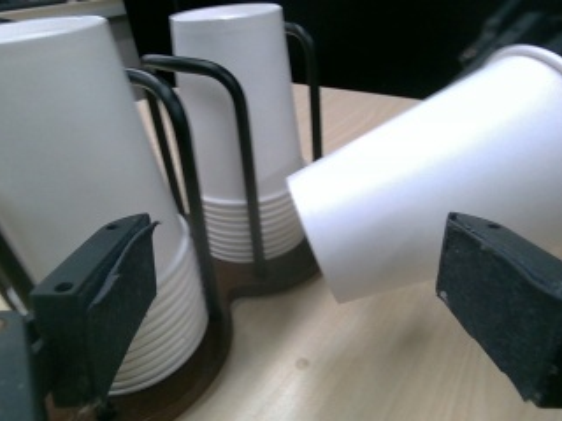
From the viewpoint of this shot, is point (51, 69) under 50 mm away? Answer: No.
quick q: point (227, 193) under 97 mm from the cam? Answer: No.
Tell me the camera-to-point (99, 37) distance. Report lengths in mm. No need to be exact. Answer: 112 mm.
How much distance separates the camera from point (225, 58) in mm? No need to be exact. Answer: 169 mm.
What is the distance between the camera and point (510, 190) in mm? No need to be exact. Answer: 122 mm.
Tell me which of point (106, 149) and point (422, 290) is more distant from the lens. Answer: Point (422, 290).
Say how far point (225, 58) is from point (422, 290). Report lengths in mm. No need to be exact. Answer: 163 mm.
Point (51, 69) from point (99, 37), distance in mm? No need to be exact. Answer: 20 mm.
